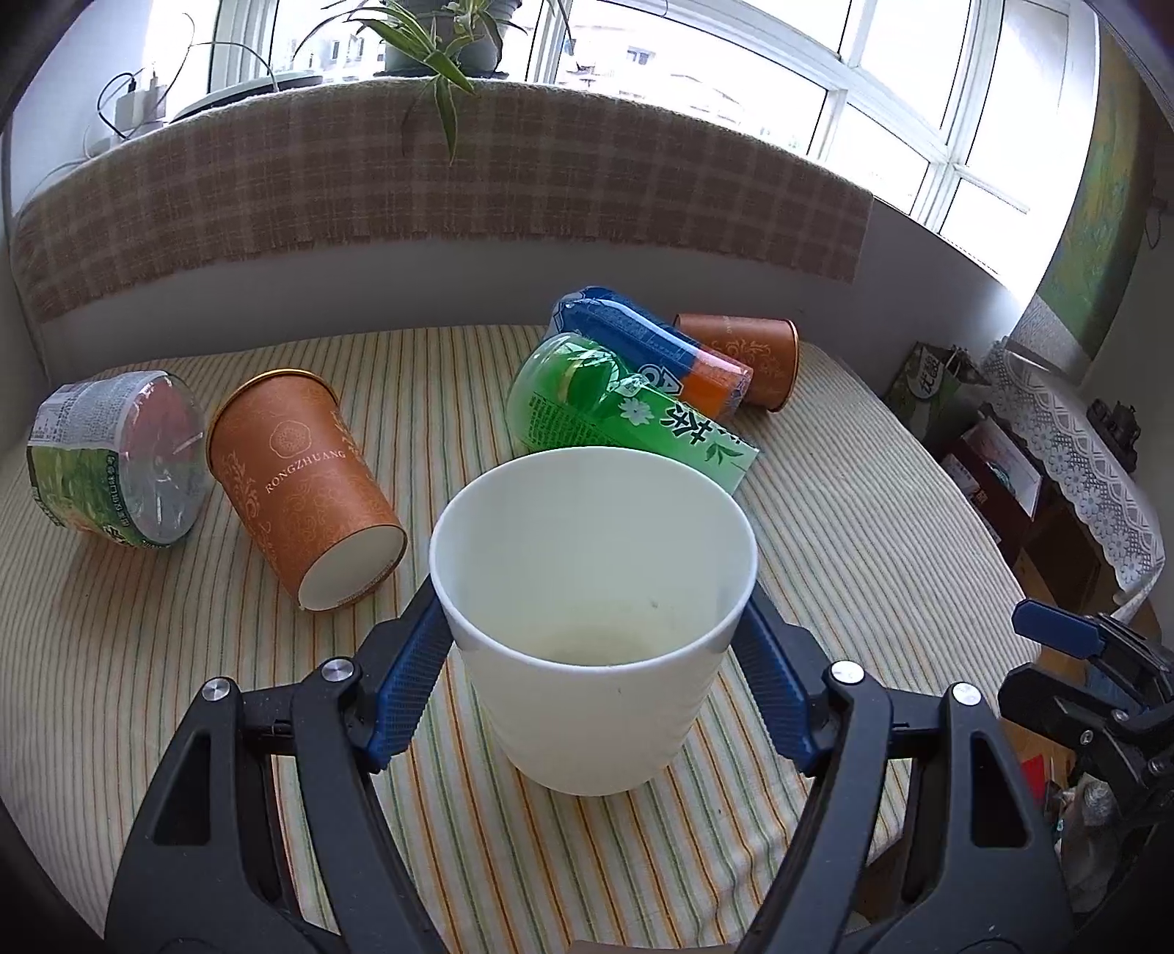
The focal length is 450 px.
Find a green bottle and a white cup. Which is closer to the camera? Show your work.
Green bottle: at (572, 395), depth ≈ 20.5 cm
White cup: at (593, 577), depth ≈ 14.1 cm
Depths: 14.1 < 20.5
Closer to the camera: white cup
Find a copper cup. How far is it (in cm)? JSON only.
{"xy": [287, 461], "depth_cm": 13.8}
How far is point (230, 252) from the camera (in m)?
0.25
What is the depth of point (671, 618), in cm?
13.6
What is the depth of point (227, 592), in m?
0.15
